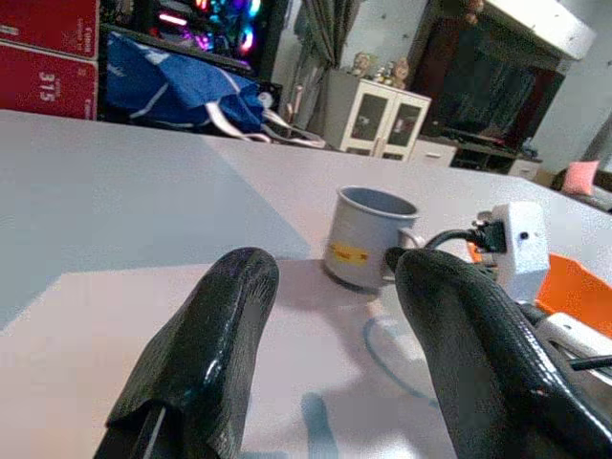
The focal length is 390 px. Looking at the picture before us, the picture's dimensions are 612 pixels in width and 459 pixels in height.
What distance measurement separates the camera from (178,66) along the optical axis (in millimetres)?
809

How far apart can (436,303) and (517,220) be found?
216 millimetres

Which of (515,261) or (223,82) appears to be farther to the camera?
(223,82)

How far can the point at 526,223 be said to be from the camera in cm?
26.9

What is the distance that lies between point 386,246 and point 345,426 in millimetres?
156

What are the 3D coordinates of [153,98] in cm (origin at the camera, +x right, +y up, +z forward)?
(-31.9, 26.9, 79.4)

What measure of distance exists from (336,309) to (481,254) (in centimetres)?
12.7

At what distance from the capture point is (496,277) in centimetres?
27.0

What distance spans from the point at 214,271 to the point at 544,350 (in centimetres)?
6.3

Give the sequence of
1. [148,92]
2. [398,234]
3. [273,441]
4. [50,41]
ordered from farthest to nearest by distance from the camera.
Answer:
[148,92]
[50,41]
[398,234]
[273,441]

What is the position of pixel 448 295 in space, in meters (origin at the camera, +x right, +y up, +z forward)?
(0.028, -0.013, 0.078)

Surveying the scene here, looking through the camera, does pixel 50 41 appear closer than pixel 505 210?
No

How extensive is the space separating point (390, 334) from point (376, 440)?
10.8 cm

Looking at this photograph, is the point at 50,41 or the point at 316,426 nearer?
the point at 316,426

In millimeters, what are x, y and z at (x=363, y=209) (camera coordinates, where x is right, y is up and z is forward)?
(43, 15, 310)

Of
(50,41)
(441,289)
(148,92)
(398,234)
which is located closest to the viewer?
(441,289)

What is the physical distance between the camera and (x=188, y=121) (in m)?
0.828

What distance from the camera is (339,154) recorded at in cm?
91.8

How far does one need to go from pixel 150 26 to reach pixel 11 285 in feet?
2.807

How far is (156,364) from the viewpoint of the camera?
0.202ft

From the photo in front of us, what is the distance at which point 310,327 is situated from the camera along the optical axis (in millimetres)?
304

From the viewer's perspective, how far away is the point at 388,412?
0.251 metres

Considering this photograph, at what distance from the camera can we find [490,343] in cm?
6.4
